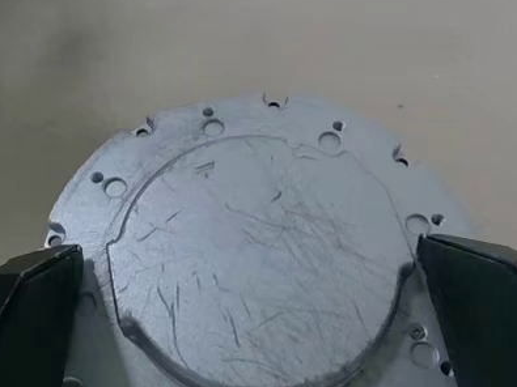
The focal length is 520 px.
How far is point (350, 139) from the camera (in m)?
0.108
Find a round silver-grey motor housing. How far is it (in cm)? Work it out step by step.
Position in the image: (257, 352)
Opposite edges: (80, 302), (429, 302)
Span in pixels = 429 - 80 = 349 px
Real span ≈ 6.5 cm
Distance = focal length · real span / span in pixels = 520 · 6.5 / 349 = 9.7 cm
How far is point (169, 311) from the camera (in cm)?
9.4
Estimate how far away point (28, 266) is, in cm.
8.2
